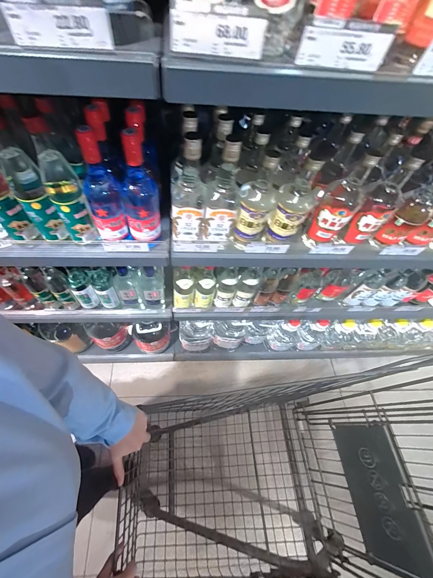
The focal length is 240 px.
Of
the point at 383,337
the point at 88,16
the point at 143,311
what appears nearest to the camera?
the point at 88,16

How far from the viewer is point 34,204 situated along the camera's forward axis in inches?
16.66

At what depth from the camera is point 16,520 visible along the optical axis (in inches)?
6.52

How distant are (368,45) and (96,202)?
46.0 cm

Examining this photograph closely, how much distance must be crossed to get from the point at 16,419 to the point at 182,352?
37.42 inches

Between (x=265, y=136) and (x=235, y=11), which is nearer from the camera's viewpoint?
(x=235, y=11)

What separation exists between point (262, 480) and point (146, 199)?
829 millimetres

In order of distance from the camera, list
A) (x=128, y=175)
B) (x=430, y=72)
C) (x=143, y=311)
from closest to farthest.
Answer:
1. (x=430, y=72)
2. (x=128, y=175)
3. (x=143, y=311)

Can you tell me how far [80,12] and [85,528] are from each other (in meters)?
1.363

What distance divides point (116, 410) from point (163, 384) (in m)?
0.797

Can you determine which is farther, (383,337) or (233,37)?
(383,337)

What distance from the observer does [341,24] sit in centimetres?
26.9

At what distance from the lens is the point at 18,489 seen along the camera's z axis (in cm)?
17.1

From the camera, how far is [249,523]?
0.671 m

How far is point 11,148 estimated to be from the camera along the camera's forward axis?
1.226 feet

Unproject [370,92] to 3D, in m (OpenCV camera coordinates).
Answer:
(0.186, -0.246, 0.320)

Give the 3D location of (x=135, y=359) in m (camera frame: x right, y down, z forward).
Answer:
(-0.409, 0.340, 1.137)

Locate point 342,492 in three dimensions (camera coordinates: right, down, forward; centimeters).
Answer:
(31.1, 52.2, 66.5)

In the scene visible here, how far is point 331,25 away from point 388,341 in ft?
4.034

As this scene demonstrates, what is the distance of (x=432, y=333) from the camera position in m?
1.168

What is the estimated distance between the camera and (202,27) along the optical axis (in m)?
0.255

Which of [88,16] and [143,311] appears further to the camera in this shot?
[143,311]

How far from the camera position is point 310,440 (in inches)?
30.15
